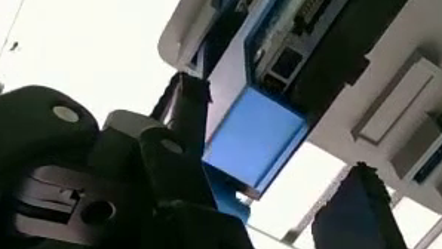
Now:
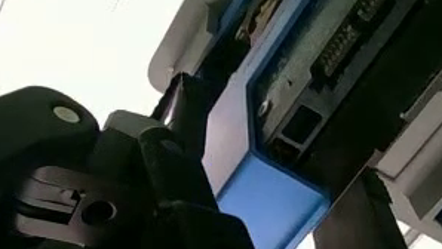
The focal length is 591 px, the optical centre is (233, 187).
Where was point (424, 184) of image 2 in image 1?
[405, 148]
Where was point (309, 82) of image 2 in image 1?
[292, 28]
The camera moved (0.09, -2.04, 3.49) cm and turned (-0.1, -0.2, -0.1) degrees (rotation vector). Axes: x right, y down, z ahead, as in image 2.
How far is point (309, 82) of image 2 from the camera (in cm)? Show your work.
Match in image 1: (292, 28)
Lens distortion: small
Corrected for the turn = (292, 28) rotated by (0.1, 0.2, 0.1) degrees = (294, 27)
Disparity in y = 27 - 82 = -55 px
Pixels from centre = 27 - 187 = -160 px
Depth = (focal length × move down - pixels from centre × move ahead) / disparity = (591 × (-2.04) - (-160) × 3.49) / (-55) = (-1205.64 - (-558.4)) / (-55) = -647.24 / (-55) = 11.8 cm
